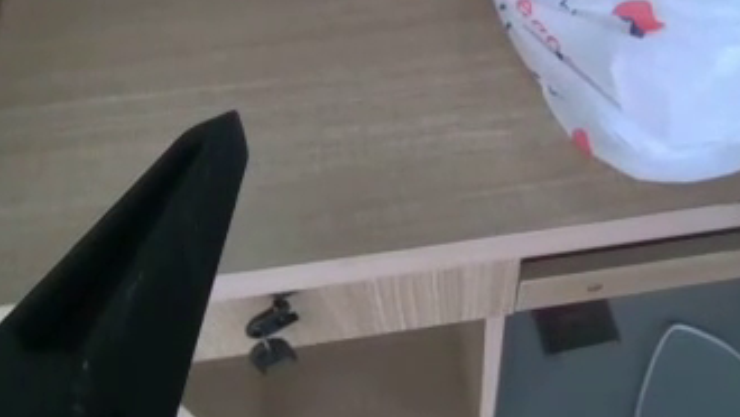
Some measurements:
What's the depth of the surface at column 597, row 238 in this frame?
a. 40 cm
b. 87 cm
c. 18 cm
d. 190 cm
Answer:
a
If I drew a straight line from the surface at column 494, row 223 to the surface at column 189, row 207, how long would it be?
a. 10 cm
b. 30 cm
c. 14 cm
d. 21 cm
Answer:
b
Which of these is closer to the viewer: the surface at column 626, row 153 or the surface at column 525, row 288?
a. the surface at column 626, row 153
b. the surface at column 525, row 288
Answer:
a
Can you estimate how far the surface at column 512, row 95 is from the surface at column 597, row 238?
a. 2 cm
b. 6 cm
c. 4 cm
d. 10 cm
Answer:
d
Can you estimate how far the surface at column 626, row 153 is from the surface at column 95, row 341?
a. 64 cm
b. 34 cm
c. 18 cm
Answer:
b
